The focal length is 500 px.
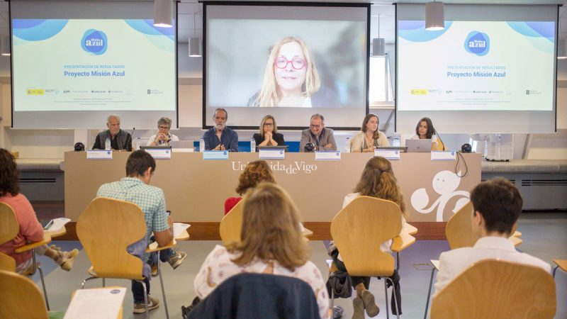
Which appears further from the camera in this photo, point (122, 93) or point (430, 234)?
point (122, 93)

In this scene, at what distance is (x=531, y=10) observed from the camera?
713 cm

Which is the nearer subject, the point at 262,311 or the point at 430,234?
the point at 262,311

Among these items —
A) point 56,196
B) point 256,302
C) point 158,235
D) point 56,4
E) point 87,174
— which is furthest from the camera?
point 56,196

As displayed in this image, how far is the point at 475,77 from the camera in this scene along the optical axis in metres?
6.99

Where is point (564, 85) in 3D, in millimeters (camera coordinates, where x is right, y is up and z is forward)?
(5535, 1459, 9945)

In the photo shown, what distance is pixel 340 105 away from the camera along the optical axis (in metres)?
7.22

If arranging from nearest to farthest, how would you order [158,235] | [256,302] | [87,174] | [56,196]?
[256,302]
[158,235]
[87,174]
[56,196]

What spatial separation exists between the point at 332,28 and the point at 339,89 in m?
0.86

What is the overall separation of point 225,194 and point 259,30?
2.77 meters

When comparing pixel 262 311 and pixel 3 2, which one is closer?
pixel 262 311

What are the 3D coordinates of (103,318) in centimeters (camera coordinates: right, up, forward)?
(-60, -53, 168)

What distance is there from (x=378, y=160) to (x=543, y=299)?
1.60 metres

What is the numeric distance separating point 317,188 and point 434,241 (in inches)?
56.8

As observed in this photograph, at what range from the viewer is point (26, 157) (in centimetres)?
1013

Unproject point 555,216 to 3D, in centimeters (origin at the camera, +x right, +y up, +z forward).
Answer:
(400, -84, 743)

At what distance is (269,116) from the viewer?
6168 millimetres

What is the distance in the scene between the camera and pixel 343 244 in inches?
114

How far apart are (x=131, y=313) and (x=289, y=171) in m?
2.45

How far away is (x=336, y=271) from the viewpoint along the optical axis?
3.12 meters

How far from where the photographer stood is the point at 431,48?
276 inches

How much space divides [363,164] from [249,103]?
2.35 meters

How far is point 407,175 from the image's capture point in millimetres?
5488
